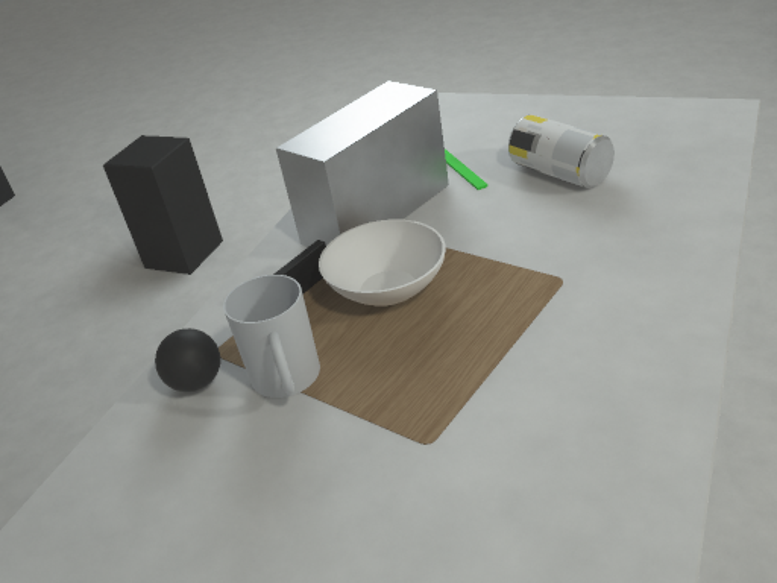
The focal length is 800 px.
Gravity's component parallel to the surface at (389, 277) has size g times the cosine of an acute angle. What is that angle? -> 88 deg
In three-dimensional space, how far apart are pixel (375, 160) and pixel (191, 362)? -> 323mm
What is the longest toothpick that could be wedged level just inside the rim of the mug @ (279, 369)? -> 70mm
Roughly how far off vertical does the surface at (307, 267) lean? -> 1 deg
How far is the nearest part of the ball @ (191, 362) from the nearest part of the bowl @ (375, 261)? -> 129mm
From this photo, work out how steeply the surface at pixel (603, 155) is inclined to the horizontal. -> 90 deg
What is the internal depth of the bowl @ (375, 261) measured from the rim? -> 44mm
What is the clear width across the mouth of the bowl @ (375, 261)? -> 131mm
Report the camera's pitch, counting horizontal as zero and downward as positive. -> 36 deg
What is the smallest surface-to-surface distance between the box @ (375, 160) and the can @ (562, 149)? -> 83mm
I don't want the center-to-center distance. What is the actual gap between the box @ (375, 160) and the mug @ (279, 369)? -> 154mm
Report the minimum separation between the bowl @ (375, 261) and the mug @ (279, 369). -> 54mm
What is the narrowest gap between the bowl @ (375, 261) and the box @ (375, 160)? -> 12mm
